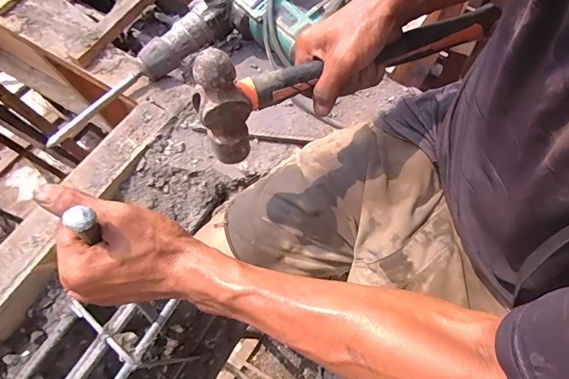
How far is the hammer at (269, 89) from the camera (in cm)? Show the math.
Edges: (212, 151), (497, 7)
Actual size across the view: about 33.1 cm
Size in the image = sqrt((497 - 212)^2 + (151 - 7)^2) = 319 px
Focal length: about 380 px
Depth = focal length * actual size / size in the image = 380 * 33.1 / 319 = 39.4 cm
